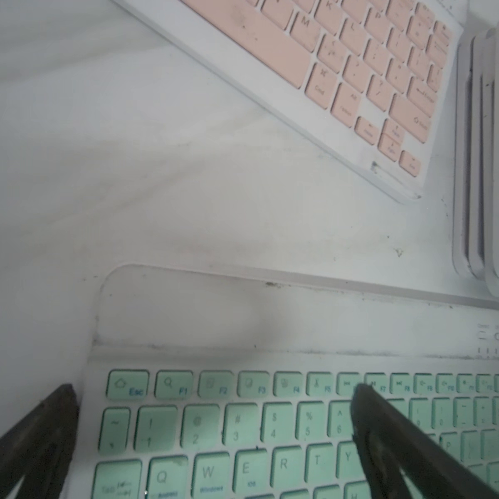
The side-to-side move that centers the gripper on the mint green keypad near (279,413) is 0.026 meters to the right.
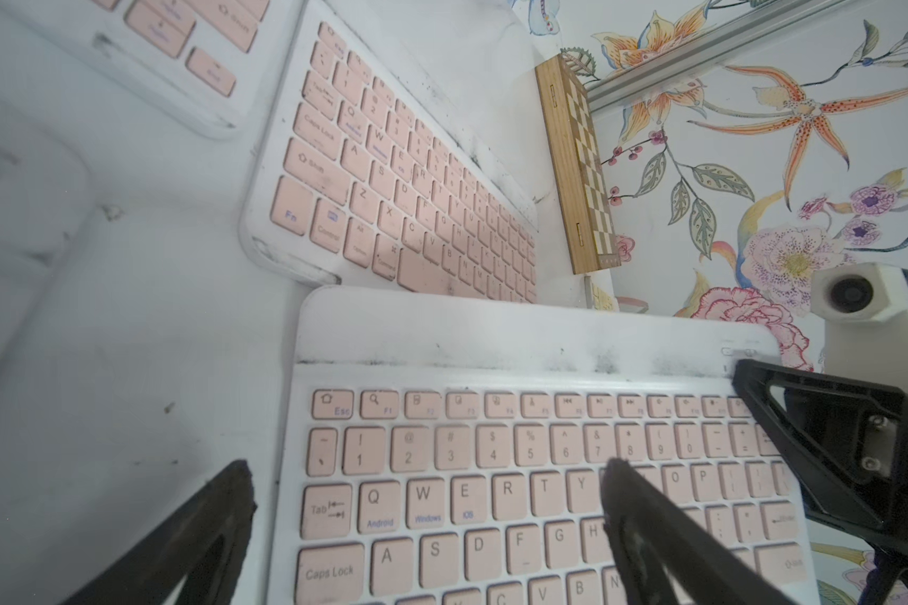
The side-to-side move that centers the gripper on the wooden chessboard near (562,92) is 0.154 meters to the right.
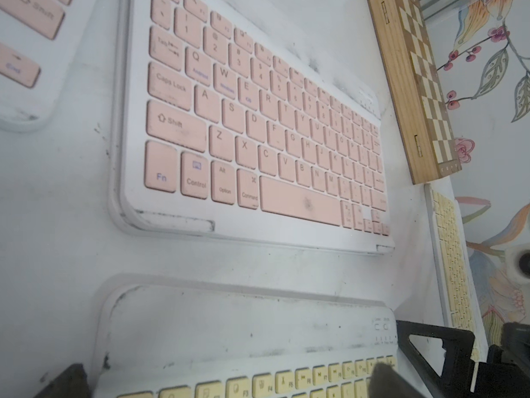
The side-to-side move that centers the gripper on the wooden chessboard near (418,96) is 0.221 meters to the right.
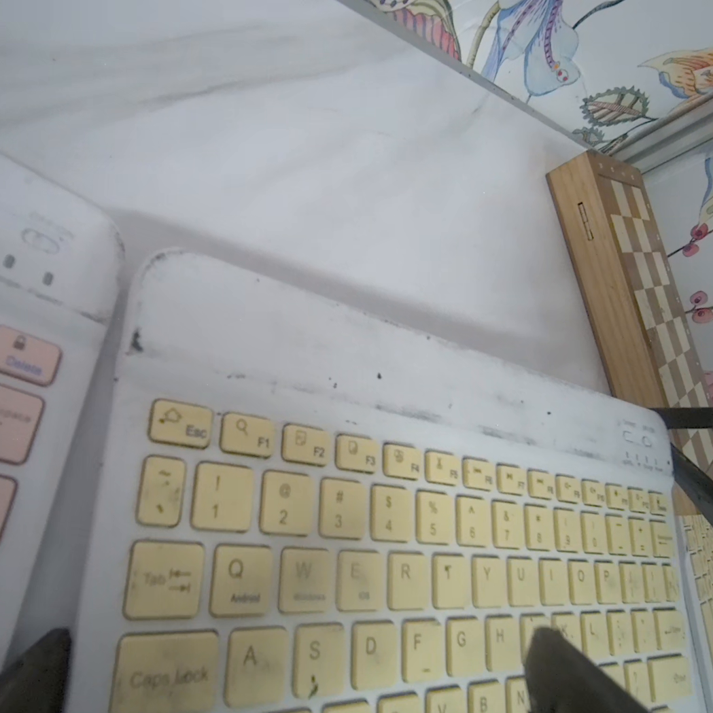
The side-to-side move that centers the gripper on the yellow keypad near (245,431) is 0.014 meters to the left.
